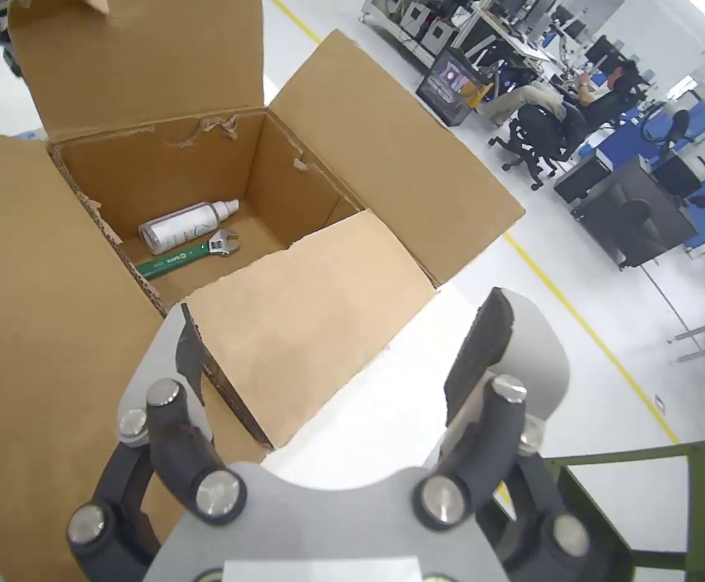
Looking through the camera, the point at column 415, row 452 is about 0.40 m away.
The camera sees the point at column 573, row 308 at a depth of 2.07 m.
Straight-line distance, the point at column 651, row 351 to the point at column 573, row 308: 1.08 m.
Straight-line distance, the point at column 439, row 80 to the point at column 637, row 150: 2.18 m.
